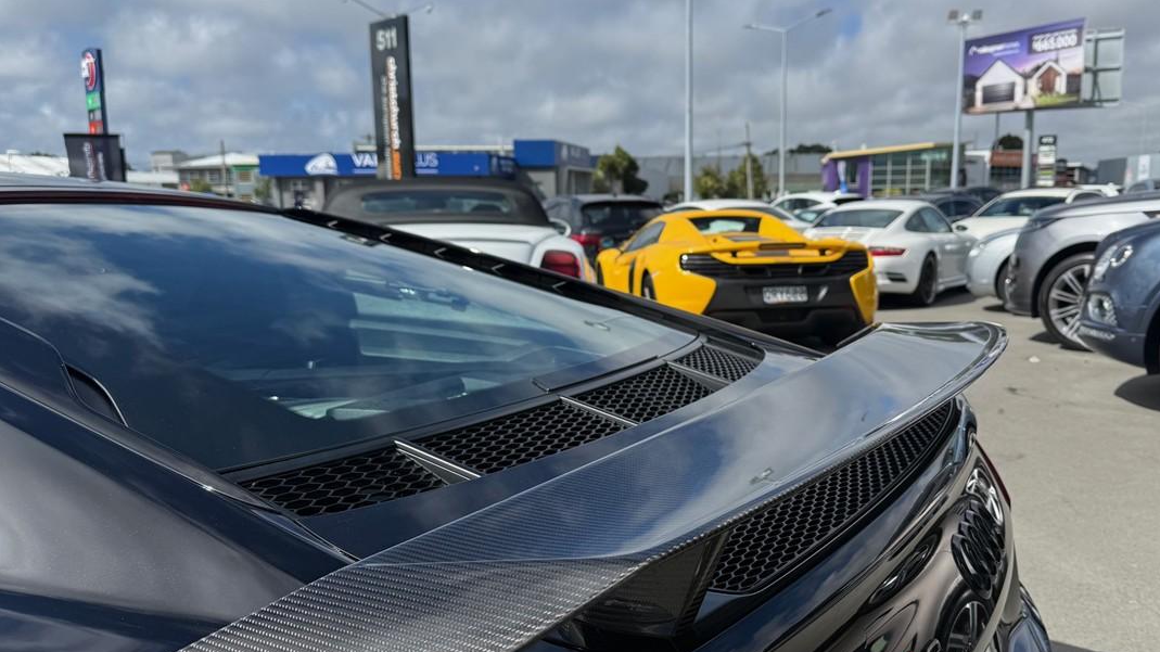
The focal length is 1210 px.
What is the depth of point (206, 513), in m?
1.33
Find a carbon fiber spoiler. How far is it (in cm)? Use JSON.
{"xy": [479, 588], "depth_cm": 121.6}
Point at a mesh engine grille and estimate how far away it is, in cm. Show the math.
Position in the image: (496, 440)
Edge pixels: (255, 495), (754, 366)
Apparent size = √((754 - 255)² + (495 - 366)²) = 515 px
Physical size ≈ 66.9 cm
Distance = focal length · physical size / apparent size = 1210 · 66.9 / 515 = 157.2 cm
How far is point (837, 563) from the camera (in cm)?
141.6
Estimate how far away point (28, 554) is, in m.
1.33
